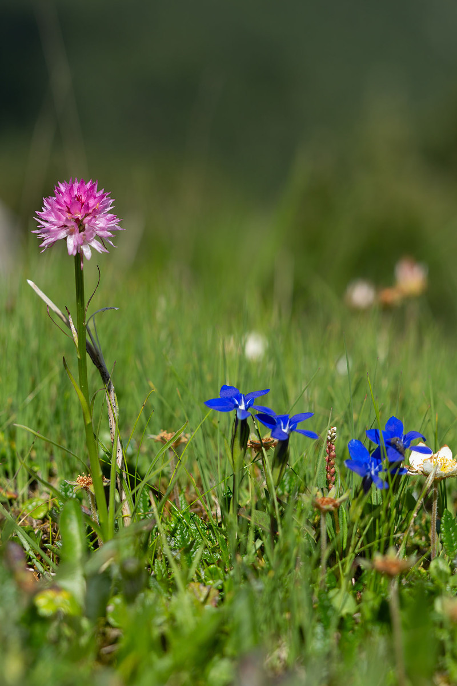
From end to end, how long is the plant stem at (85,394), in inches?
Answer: Approximately 3.2 inches.
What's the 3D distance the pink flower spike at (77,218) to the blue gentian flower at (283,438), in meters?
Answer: Approximately 0.082 meters.
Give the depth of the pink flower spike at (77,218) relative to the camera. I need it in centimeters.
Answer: Approximately 23.3 centimeters.
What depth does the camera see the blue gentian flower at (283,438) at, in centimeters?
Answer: Approximately 23.0 centimeters.
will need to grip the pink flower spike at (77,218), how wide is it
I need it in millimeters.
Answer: Approximately 24 millimeters.
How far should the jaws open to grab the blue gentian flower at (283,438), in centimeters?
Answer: Approximately 1.9 centimeters.
